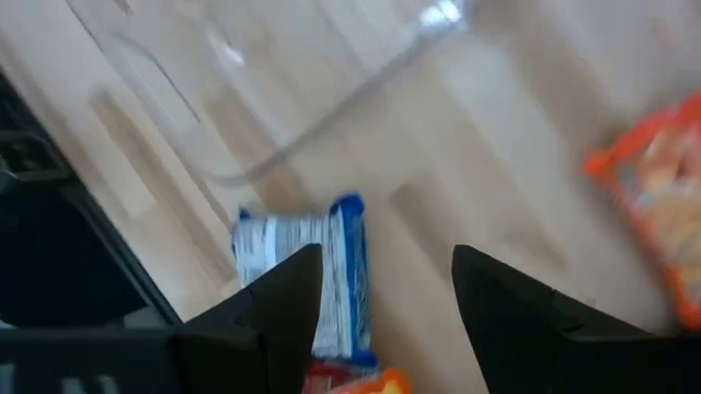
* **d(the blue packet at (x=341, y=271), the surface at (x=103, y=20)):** 30 cm
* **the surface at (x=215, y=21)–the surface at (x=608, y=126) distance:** 31 cm
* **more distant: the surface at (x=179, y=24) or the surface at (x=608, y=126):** The surface at (x=179, y=24)
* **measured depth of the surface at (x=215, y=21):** 28 cm
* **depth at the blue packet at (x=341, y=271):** 25 cm
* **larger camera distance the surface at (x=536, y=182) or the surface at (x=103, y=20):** The surface at (x=103, y=20)
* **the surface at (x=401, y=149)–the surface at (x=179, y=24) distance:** 21 cm
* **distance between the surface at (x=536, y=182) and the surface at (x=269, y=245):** 20 cm
